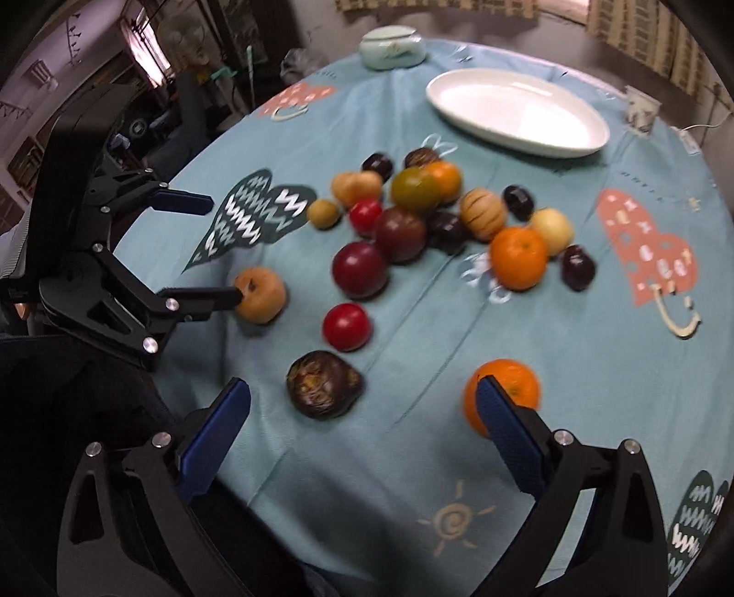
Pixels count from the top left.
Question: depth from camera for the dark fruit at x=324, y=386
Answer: 6.3 inches

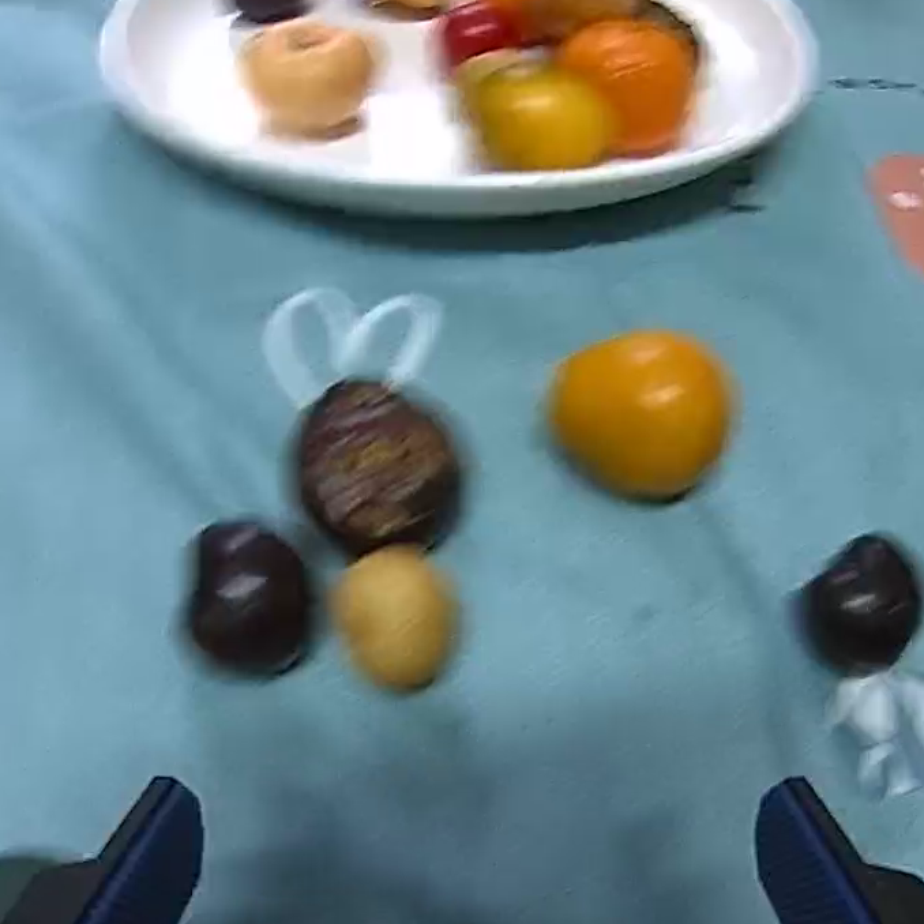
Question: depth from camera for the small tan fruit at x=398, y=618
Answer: 6.4 inches

